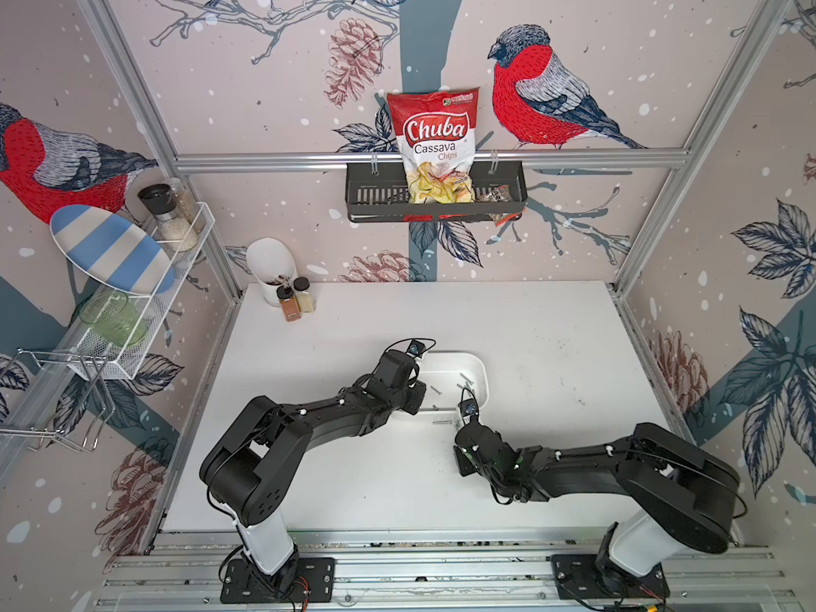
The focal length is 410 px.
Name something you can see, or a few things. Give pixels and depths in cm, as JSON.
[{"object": "brown spice bottle", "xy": [291, 310], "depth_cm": 112.9}, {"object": "white utensil holder cup", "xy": [270, 261], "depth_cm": 112.9}, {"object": "yellow spice bottle", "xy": [303, 293], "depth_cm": 112.2}]
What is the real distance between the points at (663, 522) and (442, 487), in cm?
47.1
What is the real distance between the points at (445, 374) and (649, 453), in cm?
56.4
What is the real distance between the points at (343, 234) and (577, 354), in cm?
72.1
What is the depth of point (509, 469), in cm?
70.6
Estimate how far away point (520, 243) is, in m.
1.188
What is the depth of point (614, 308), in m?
1.197
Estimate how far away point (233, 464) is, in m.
0.482
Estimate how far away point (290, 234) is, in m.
1.139
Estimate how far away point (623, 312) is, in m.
1.219
